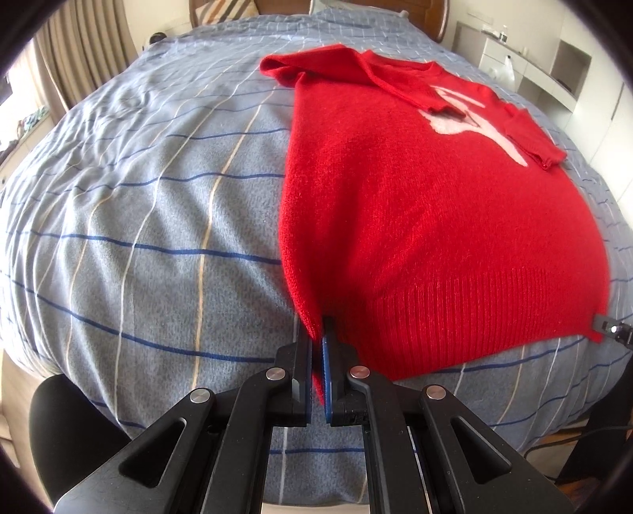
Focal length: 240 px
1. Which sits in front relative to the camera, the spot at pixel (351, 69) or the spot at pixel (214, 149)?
the spot at pixel (214, 149)
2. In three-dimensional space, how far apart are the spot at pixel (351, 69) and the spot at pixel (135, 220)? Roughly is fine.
I get 261 mm.
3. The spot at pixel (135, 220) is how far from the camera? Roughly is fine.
I'd estimate 120 mm.
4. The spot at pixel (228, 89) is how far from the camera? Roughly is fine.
About 221 mm from the camera.
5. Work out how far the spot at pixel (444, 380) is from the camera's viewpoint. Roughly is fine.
Looks like 103 mm.
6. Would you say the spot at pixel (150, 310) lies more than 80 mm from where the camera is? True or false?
true
